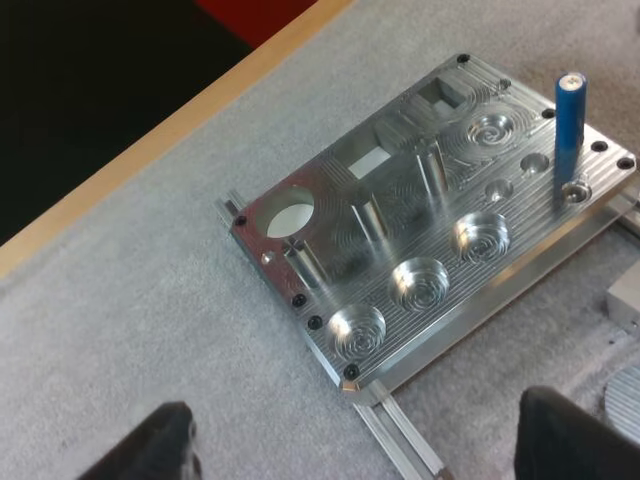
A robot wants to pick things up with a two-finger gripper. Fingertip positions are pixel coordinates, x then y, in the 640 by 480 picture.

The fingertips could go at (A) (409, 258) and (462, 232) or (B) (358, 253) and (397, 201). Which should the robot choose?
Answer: B

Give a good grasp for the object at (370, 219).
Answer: [[348, 235], [399, 212]]

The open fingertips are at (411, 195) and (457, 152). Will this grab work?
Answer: Yes

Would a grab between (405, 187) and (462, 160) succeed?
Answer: Yes

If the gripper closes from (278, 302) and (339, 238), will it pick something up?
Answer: Yes

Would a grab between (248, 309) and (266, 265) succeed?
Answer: No

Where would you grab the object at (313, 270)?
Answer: [[299, 291], [315, 248]]

